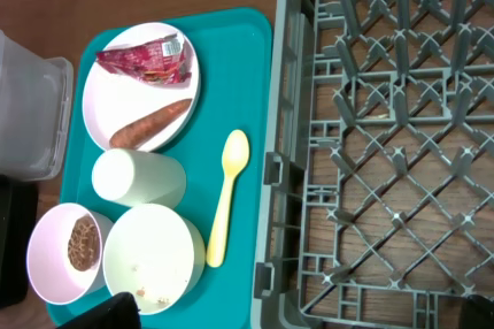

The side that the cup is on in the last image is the left.
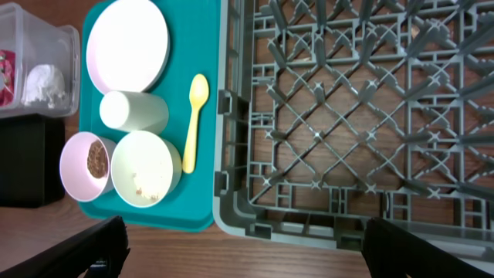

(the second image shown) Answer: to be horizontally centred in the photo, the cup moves right.
